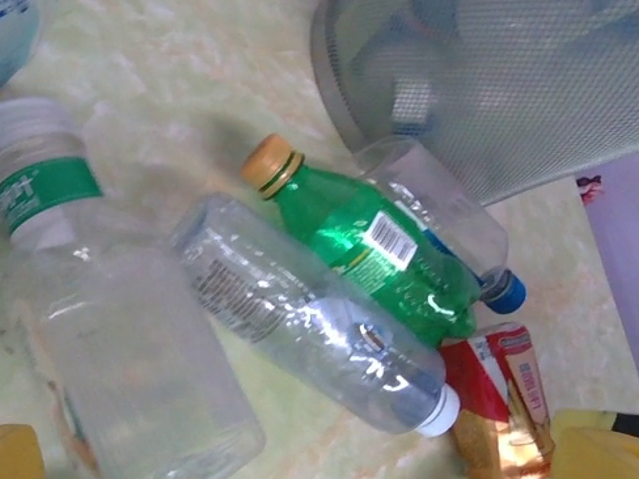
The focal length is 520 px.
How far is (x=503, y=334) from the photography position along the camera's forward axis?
31.9cm

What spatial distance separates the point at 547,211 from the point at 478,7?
1.073 feet

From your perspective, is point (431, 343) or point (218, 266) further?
point (431, 343)

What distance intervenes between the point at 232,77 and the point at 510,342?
0.774ft

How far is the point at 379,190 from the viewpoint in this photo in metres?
0.309

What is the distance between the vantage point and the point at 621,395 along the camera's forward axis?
1.729 ft

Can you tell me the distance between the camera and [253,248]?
0.738ft

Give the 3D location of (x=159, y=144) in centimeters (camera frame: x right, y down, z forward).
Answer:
(-8.5, -5.0, 27.0)

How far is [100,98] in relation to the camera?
25.6 cm

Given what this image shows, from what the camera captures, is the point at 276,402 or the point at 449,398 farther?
the point at 449,398

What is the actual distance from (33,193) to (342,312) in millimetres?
140

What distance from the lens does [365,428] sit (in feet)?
0.975

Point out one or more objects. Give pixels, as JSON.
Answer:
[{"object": "clear bottle", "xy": [132, 378]}]

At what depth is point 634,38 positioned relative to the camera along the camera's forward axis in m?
0.252

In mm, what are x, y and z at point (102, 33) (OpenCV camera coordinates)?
(-115, -110, 270)

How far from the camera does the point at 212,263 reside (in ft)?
0.704

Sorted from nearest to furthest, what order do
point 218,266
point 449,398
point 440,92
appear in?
point 218,266 < point 449,398 < point 440,92

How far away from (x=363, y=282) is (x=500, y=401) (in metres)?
0.116
